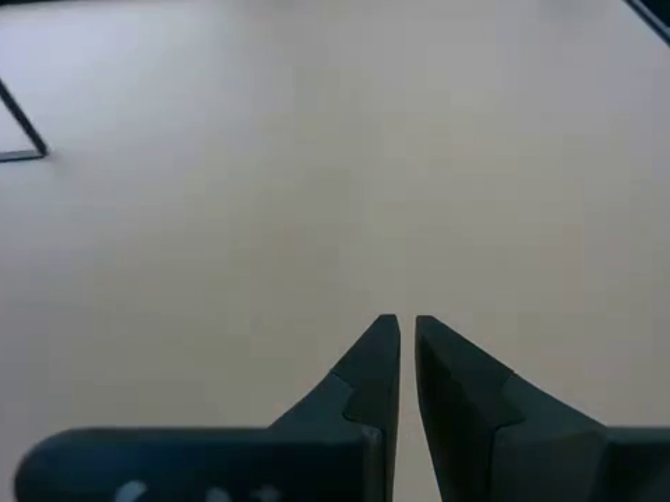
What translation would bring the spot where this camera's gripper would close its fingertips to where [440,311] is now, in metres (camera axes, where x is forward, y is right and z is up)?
(0.137, 0.041, -0.013)

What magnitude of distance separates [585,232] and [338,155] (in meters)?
0.18

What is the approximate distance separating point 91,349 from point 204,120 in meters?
0.21

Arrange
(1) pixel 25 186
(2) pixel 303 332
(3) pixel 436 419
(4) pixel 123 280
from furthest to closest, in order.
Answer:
(1) pixel 25 186
(4) pixel 123 280
(2) pixel 303 332
(3) pixel 436 419

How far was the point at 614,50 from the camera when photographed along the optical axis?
1.315 feet

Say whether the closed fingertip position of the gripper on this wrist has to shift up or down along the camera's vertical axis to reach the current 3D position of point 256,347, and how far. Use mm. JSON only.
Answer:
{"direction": "down", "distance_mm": 32}

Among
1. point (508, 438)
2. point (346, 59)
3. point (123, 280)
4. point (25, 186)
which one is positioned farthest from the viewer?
point (346, 59)

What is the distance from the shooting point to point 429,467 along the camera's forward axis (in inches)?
7.67

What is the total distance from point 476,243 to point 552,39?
0.28 metres

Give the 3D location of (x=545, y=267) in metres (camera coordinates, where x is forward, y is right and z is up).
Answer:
(0.256, 0.123, -0.009)

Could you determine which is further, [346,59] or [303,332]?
[346,59]

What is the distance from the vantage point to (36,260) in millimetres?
307

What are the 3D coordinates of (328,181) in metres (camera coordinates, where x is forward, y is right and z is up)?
(0.325, -0.004, 0.049)

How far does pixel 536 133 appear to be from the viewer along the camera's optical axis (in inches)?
13.17

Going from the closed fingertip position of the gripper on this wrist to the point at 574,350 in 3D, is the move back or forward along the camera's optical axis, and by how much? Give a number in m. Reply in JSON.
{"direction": "forward", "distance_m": 0.112}

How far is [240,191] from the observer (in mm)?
328

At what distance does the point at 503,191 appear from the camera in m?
0.30

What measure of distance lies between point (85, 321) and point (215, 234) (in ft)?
0.29

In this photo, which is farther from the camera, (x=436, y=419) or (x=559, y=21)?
(x=559, y=21)

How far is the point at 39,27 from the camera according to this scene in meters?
0.56

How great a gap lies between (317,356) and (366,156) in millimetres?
164

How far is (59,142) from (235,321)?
0.26m

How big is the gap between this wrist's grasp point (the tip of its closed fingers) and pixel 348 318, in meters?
0.14

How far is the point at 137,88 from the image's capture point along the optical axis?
440 millimetres

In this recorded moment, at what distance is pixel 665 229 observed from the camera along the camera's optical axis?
0.26 meters

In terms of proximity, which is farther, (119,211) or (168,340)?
(119,211)

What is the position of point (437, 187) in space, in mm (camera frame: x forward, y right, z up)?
(309, 71, 44)
